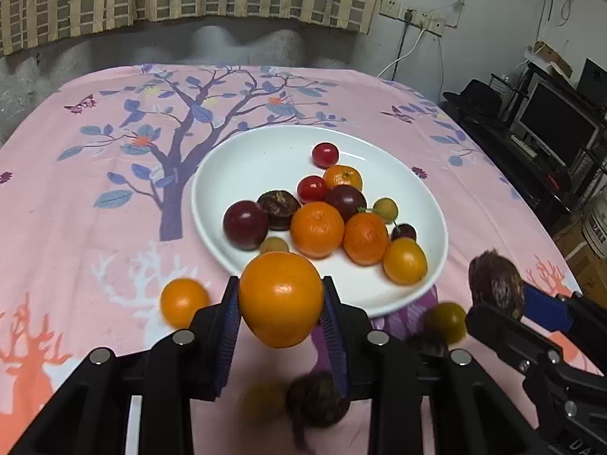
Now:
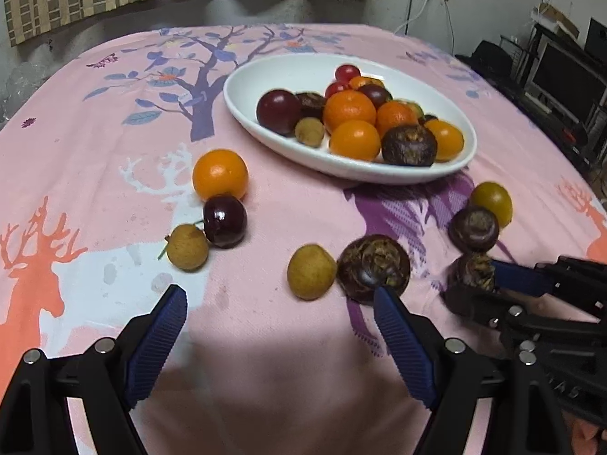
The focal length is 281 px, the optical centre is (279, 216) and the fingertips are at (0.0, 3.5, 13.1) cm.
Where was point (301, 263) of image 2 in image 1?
[250, 403]
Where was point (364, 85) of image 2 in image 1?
[337, 186]
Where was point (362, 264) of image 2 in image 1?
[305, 403]
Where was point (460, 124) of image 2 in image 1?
[433, 228]
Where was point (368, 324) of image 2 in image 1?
[308, 442]
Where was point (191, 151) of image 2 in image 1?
[160, 254]
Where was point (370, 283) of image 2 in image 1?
[312, 418]
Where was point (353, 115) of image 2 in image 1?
[319, 235]
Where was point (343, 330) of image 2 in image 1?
[287, 449]
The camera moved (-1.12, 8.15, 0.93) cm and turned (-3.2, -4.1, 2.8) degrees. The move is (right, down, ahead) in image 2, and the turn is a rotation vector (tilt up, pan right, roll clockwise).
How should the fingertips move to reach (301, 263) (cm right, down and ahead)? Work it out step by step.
Match in image 1: (250, 403)
Lens distortion: too large to triangulate
Depth by eye ≈ 13.9 cm
Right of the camera = (x - centre x) × depth / focal length = (301 - 279) × 13.9 / 281 = 1.1 cm
Down from the camera = (y - centre y) × depth / focal length = (263 - 216) × 13.9 / 281 = 2.3 cm
Offset = (right, down, depth) - fingertips = (1.1, 2.3, 13.9) - (0.0, 3.5, 13.1) = (1.1, -1.2, 0.8) cm
Is that point where the fingertips would close? maybe
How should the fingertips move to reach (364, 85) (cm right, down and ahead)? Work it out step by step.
Match in image 1: (337, 186)
Lens distortion: too large to triangulate
Depth by eye ≈ 24.0 cm
Right of the camera ≈ 8.1 cm
Down from the camera ≈ -12.5 cm
Offset = (right, down, depth) - fingertips = (8.1, -12.5, 24.0) - (0.0, 3.5, 13.1) = (8.1, -16.0, 10.9) cm
Is that point where the fingertips would close? no
